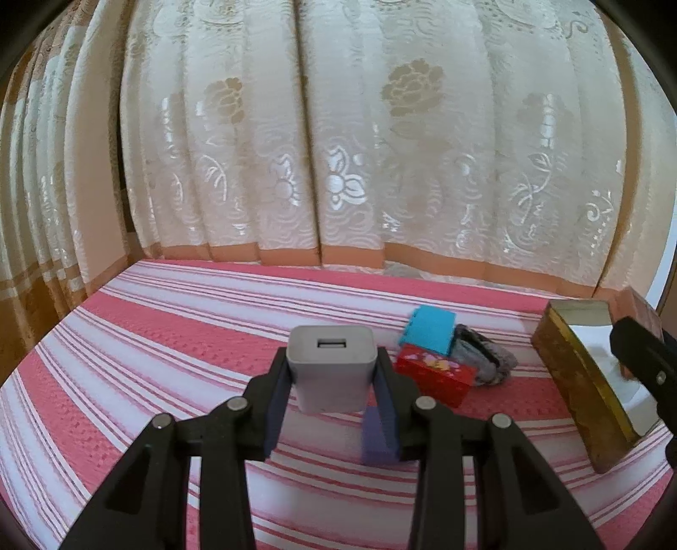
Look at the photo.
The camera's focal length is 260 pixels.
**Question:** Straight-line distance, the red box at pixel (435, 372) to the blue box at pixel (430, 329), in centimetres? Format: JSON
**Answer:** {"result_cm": 5.1}

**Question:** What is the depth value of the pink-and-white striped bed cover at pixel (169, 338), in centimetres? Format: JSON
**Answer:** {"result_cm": 24.3}

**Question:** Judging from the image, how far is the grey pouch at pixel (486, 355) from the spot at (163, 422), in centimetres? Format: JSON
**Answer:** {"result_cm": 21.7}

